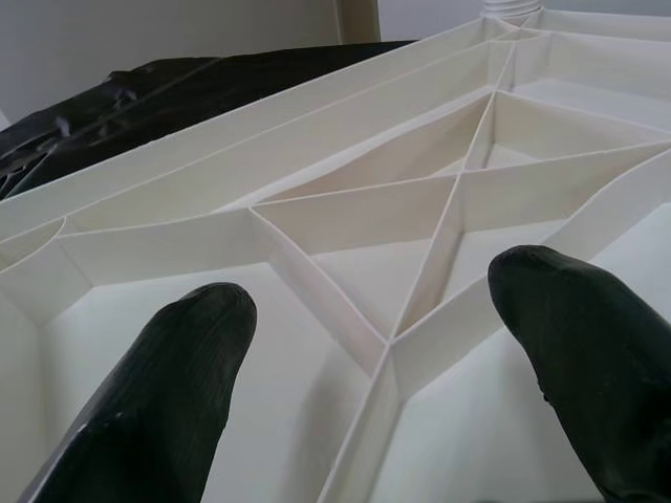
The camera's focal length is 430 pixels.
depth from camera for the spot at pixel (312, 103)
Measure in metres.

0.25 m.

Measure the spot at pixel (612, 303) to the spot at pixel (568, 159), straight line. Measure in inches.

5 in.

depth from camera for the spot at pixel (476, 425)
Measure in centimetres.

11 cm.

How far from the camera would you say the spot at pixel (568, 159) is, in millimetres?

170 mm.

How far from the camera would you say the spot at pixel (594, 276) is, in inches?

3 in.

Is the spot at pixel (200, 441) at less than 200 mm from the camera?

Yes.

